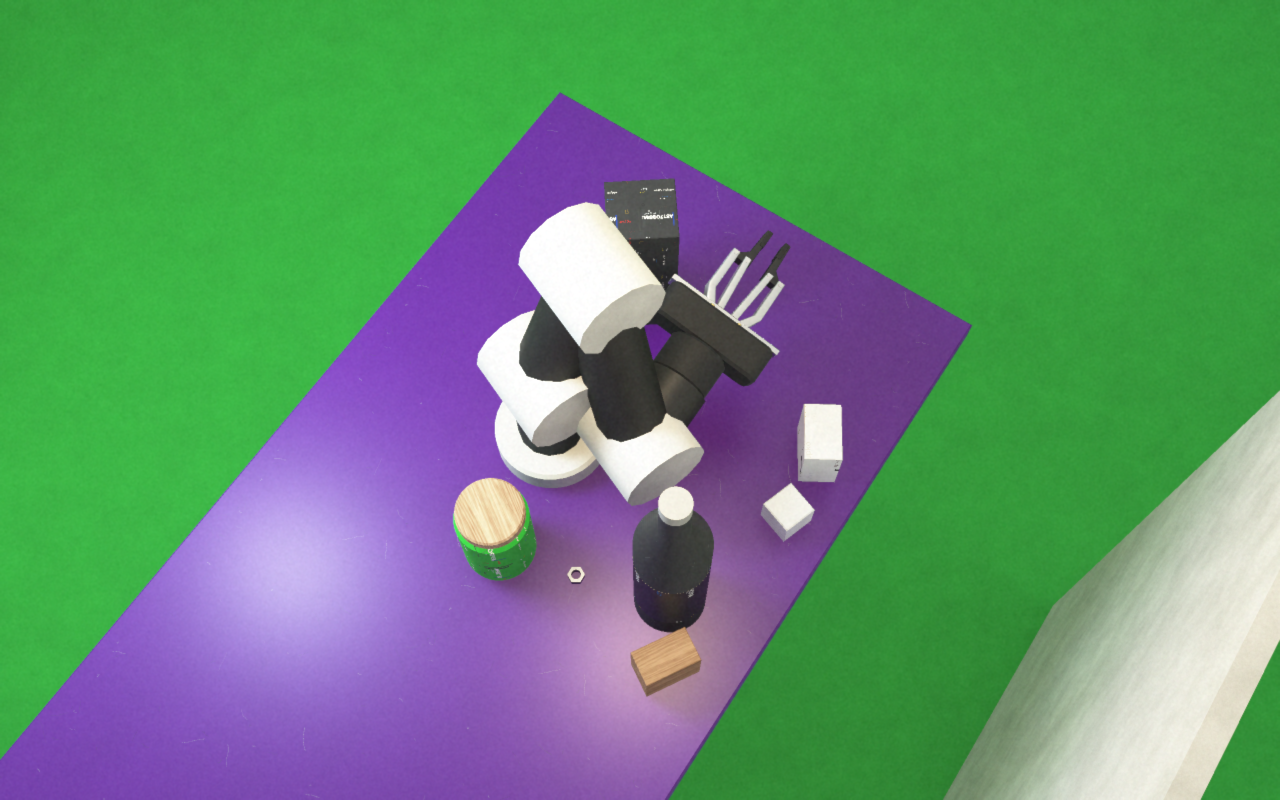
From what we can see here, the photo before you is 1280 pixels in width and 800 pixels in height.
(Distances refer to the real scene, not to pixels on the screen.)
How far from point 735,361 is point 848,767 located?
0.866 meters

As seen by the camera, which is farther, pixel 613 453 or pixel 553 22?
pixel 553 22

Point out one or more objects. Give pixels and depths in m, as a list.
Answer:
- jar (495, 529): 1.351 m
- bottle (672, 563): 1.242 m

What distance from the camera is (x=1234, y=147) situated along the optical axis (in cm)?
243.7

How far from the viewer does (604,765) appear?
1.379 m

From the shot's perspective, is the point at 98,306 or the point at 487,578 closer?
the point at 487,578

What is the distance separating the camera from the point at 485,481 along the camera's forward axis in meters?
1.370

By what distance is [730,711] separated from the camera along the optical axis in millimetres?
2045

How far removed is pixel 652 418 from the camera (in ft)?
4.405

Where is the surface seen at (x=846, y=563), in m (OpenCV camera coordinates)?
(0.321, 0.254, 2.135)

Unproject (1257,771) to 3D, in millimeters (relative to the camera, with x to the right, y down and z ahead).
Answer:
(903, 543, 2009)

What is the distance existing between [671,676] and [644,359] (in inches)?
12.72

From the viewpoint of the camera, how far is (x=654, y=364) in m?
1.390

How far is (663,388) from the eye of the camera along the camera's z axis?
137.3 centimetres

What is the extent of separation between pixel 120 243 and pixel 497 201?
3.363ft

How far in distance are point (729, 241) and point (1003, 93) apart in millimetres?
1091

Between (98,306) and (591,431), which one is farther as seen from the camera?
(98,306)

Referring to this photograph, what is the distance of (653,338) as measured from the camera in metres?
1.567
